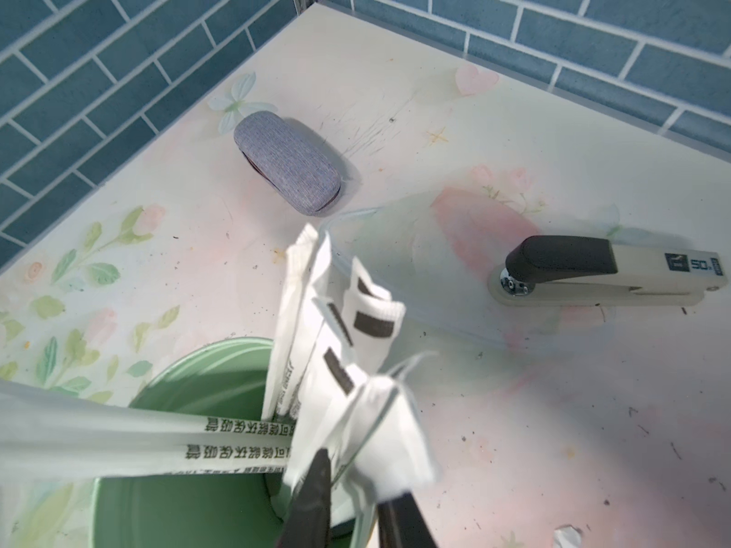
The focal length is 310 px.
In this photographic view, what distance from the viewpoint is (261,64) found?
1.526ft

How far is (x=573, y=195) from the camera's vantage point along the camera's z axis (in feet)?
1.044

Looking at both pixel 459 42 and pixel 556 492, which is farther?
pixel 459 42

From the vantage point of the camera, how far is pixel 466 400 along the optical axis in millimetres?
253

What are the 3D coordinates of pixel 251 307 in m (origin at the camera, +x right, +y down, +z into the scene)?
(-0.116, 0.032, 0.307)

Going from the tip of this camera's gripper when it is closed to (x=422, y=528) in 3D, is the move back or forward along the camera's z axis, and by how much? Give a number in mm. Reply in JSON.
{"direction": "back", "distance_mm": 30}

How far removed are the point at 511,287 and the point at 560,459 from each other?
12.6 cm

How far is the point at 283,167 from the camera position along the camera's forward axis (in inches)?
13.04

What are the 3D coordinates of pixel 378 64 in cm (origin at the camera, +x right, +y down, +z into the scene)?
(1.7, -26.6, 43.2)

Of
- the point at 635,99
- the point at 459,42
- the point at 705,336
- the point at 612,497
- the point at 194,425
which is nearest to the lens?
the point at 194,425

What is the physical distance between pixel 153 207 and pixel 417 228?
330mm

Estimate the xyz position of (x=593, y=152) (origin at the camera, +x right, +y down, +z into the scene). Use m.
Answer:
(0.230, -0.115, 0.334)

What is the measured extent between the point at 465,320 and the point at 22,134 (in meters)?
0.561

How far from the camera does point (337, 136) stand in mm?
388

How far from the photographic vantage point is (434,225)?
12.65 inches

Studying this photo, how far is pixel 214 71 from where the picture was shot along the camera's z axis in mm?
502

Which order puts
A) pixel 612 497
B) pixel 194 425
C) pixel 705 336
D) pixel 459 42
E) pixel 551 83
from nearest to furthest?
pixel 194 425
pixel 612 497
pixel 705 336
pixel 551 83
pixel 459 42

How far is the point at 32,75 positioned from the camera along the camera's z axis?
13.60 inches

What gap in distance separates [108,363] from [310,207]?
0.850 feet

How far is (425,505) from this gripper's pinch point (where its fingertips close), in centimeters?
17.7

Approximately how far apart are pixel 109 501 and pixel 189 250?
0.278m

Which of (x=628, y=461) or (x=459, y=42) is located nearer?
(x=628, y=461)

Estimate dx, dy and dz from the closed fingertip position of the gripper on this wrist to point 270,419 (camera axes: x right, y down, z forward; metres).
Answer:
(-0.046, 0.020, 0.069)

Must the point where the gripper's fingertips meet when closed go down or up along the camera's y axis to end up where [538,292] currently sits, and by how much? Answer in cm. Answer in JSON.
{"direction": "up", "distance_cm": 3.9}

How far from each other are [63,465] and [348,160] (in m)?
0.340

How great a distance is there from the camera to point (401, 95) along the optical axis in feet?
1.322

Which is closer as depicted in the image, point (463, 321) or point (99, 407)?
point (99, 407)
